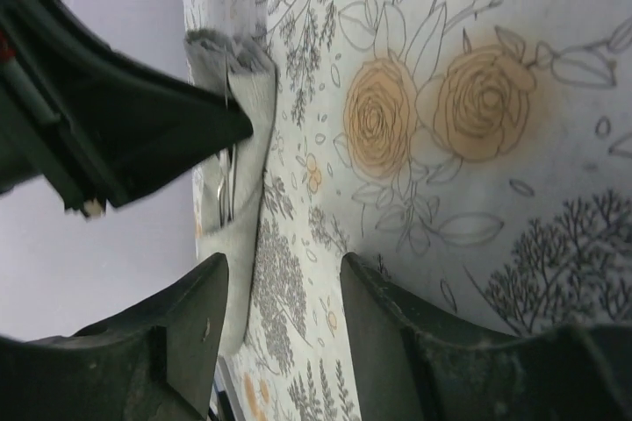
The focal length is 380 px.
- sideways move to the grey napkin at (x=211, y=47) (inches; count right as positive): -1.8
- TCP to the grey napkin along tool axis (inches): 5.7
